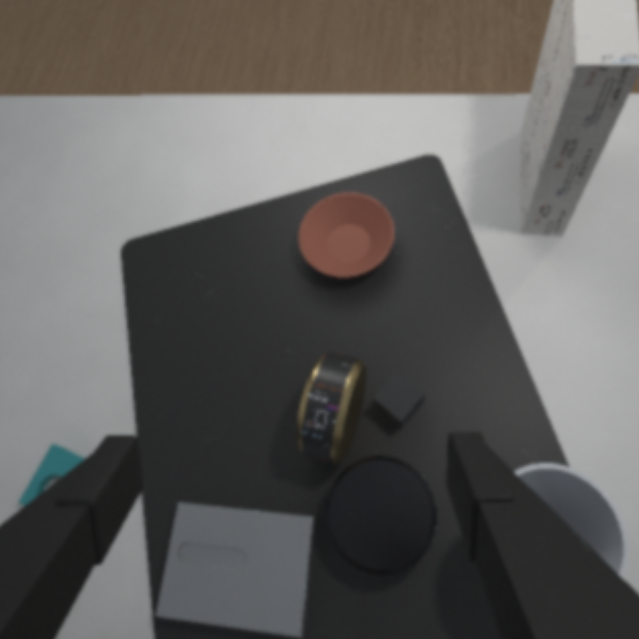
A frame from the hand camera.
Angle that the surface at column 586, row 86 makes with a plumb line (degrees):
0
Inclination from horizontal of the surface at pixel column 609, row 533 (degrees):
82
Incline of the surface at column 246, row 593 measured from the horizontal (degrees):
0
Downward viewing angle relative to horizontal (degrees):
67
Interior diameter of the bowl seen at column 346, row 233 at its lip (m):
0.088
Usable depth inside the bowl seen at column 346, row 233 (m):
0.021
